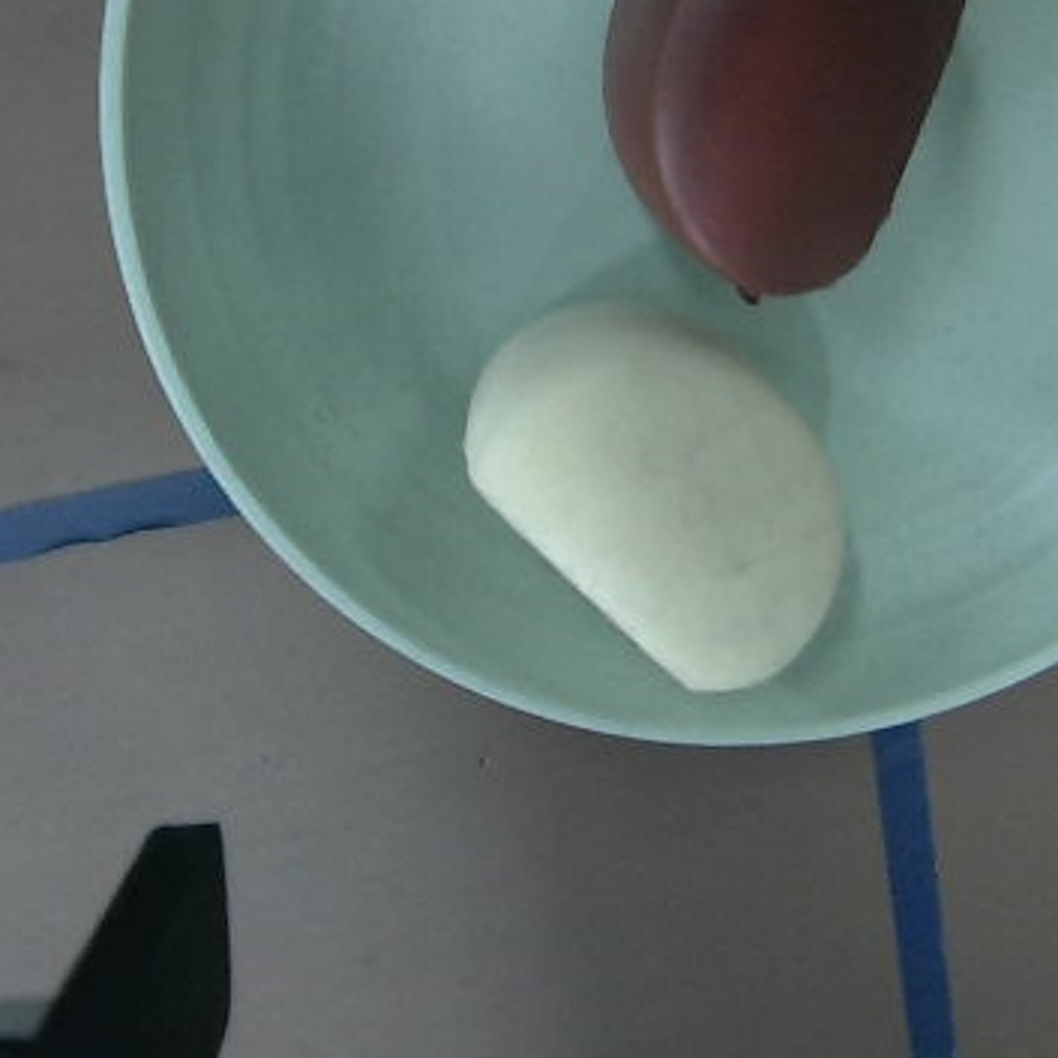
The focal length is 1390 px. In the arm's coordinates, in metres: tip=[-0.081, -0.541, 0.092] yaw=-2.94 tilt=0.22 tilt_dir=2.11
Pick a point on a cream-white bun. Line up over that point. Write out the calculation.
Cream-white bun: at (660, 490)
Going straight down, the gripper lands at: (589, 632)
Error right in the picture ≈ 0.010 m
Error up in the picture ≈ 0.023 m
Picture right, in the arm's axes = (cos(yaw), sin(yaw)) = (cos(-2.94), sin(-2.94)) = (-0.980, -0.200)
Picture up, in the arm's axes = (-sin(yaw), cos(yaw)) = (0.200, -0.980)
Move = error right × picture right + error up × picture up = 0.010 × (-0.980, -0.200) + 0.023 × (0.200, -0.980) = (-0.005, -0.025) m
Goal = tip + move = (-0.081, -0.541) + (-0.005, -0.025) = (-0.086, -0.566) m
Distance to move = √((-0.005)² + (-0.025)²) = 0.025 m
Lined up already (within 0.02 m)? 0.025 ≥ 0.02, so no
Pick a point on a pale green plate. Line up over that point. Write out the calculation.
Pale green plate: at (349, 82)
Going straight down, the gripper lands at: (589, 632)
Error right in the picture ≈ -0.034 m
Error up in the picture ≈ 0.078 m
Picture right, in the arm's axes = (cos(yaw), sin(yaw)) = (cos(-2.94), sin(-2.94)) = (-0.980, -0.200)
Picture up, in the arm's axes = (-sin(yaw), cos(yaw)) = (0.200, -0.980)
Move = error right × picture right + error up × picture up = -0.034 × (-0.980, -0.200) + 0.078 × (0.200, -0.980) = (0.049, -0.070) m
Goal = tip + move = (-0.081, -0.541) + (0.049, -0.070) = (-0.032, -0.611) m
Distance to move = √(0.049² + (-0.070)²) = 0.085 m
Lined up already (within 0.02 m)? 0.085 ≥ 0.02, so no
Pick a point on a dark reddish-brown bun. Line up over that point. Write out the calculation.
Dark reddish-brown bun: at (780, 61)
Going straight down, the gripper lands at: (589, 632)
Error right in the picture ≈ 0.024 m
Error up in the picture ≈ 0.085 m
Picture right, in the arm's axes = (cos(yaw), sin(yaw)) = (cos(-2.94), sin(-2.94)) = (-0.980, -0.200)
Picture up, in the arm's axes = (-sin(yaw), cos(yaw)) = (0.200, -0.980)
Move = error right × picture right + error up × picture up = 0.024 × (-0.980, -0.200) + 0.085 × (0.200, -0.980) = (-0.007, -0.088) m
Goal = tip + move = (-0.081, -0.541) + (-0.007, -0.088) = (-0.088, -0.629) m
Distance to move = √((-0.007)² + (-0.088)²) = 0.088 m
Lined up already (within 0.02 m)? 0.088 ≥ 0.02, so no
